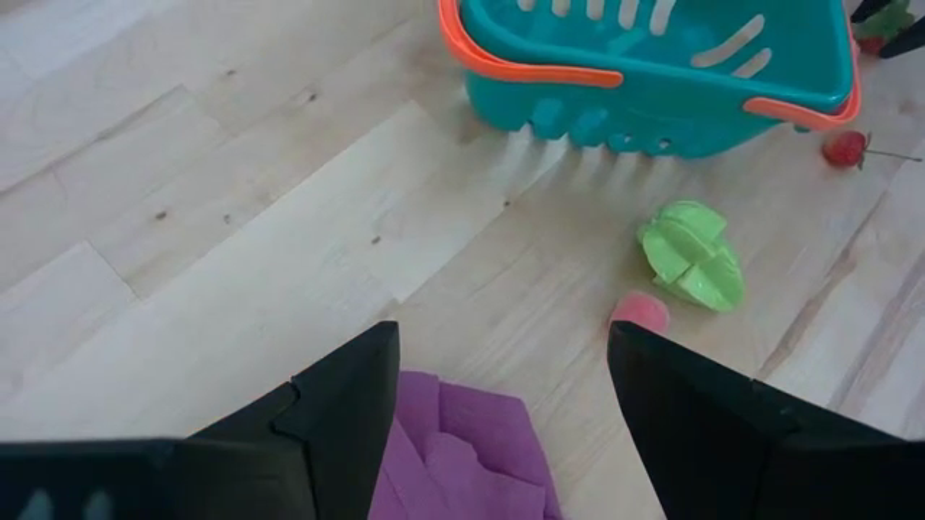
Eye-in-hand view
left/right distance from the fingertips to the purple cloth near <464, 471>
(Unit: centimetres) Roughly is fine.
left by 1 centimetre

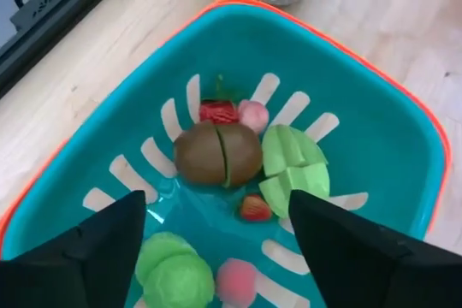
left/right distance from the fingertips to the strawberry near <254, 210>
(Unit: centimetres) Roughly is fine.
right by 3 centimetres

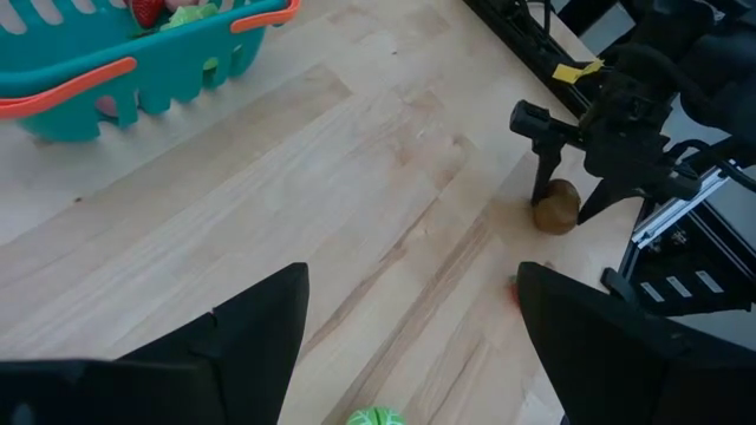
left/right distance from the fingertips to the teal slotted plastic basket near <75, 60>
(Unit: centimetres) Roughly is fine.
left by 17 centimetres

